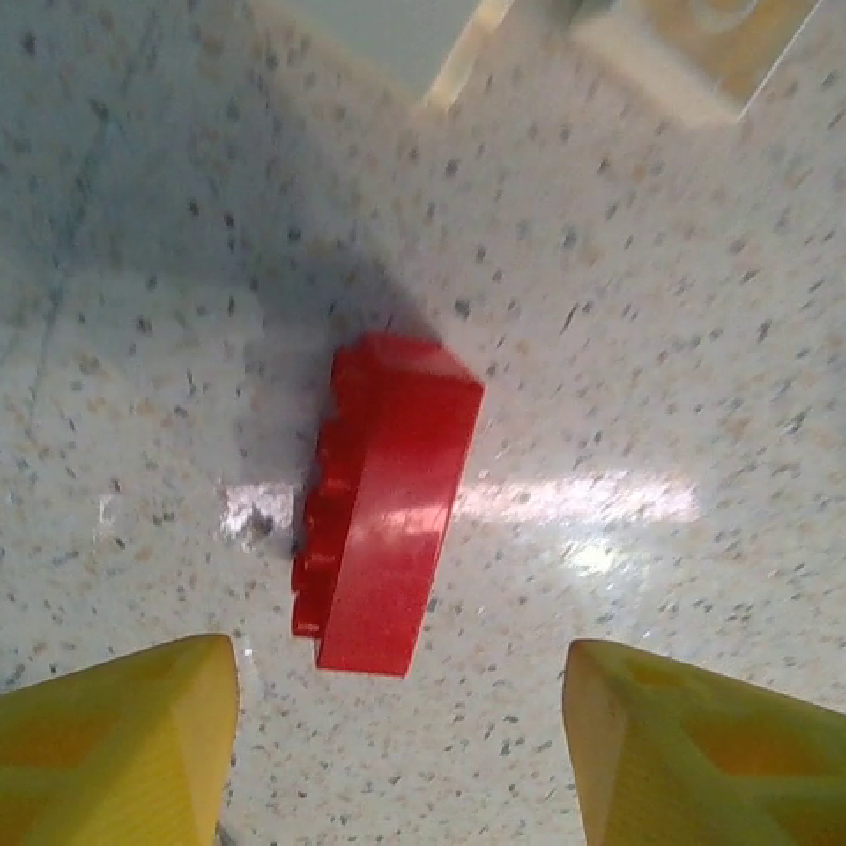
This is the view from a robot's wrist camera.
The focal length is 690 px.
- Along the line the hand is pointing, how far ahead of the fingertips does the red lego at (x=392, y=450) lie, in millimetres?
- In the gripper's forward direction, the gap from the tips to the red lego at (x=392, y=450) measures 40 millimetres.
